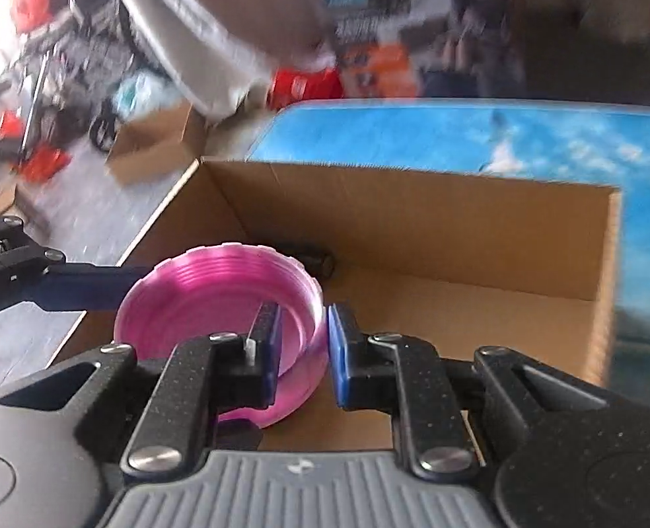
What's the depth of the point at [468, 324] in this frame? I need it in cm.
About 35.9cm.

What's the depth of the point at [573, 26] in this frame? I need it in cm.
About 130.5cm.

What's the depth of the point at [240, 164] in this frame? I need it in cm.
About 38.0cm.

What's the depth of the point at [438, 63] in this frame? I need it in cm.
About 104.1cm.

What's the depth of the point at [60, 35] in this frame? I need it in cm.
About 149.8cm.

What's the depth of the point at [345, 219] in this frame? I need it in cm.
About 37.7cm.

